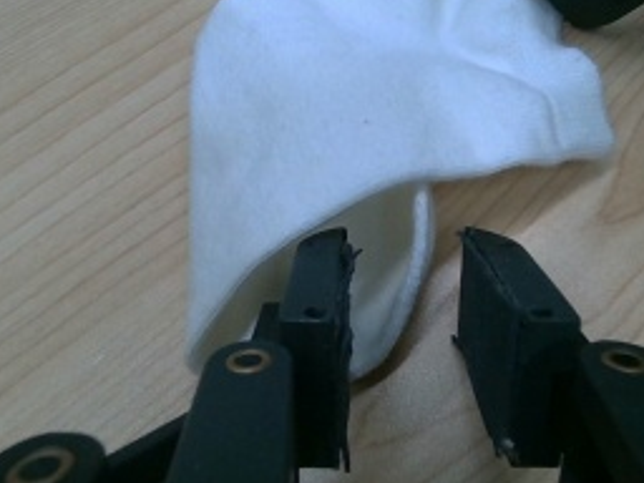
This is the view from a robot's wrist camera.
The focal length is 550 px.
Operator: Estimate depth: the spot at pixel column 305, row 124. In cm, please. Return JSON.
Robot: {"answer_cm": 9.6}
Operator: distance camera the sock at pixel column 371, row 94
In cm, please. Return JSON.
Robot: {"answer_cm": 9.8}
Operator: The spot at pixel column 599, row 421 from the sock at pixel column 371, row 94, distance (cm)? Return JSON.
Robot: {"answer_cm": 6.4}
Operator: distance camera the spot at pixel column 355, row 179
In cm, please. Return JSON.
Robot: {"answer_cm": 8.6}
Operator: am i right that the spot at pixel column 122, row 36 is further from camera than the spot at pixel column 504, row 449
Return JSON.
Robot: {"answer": true}
